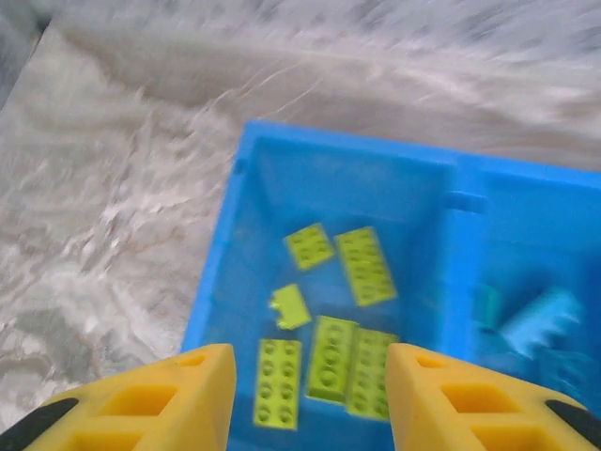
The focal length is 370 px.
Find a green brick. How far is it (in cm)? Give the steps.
Location: (332, 340)
Edges: (325, 400), (336, 319)
Apparent span = sqrt((336 - 325)**2 + (400 - 319)**2) = 82 px
Physical span ~ 6.3 cm
Distance from the camera = focal length * physical span / apparent span = 370 * 6.3 / 82 = 28.4 cm
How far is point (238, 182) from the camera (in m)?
0.243
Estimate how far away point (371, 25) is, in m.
0.401
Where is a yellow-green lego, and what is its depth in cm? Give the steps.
Location: (278, 380)
Edges: (275, 427), (279, 340)
Apparent span = sqrt((279 - 275)**2 + (427 - 340)**2) = 87 px
Physical span ~ 6.3 cm
Distance from the camera = focal length * physical span / apparent span = 370 * 6.3 / 87 = 26.8 cm
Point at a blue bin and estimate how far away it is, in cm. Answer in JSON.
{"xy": [464, 223], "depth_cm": 22.7}
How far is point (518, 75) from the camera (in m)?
0.403
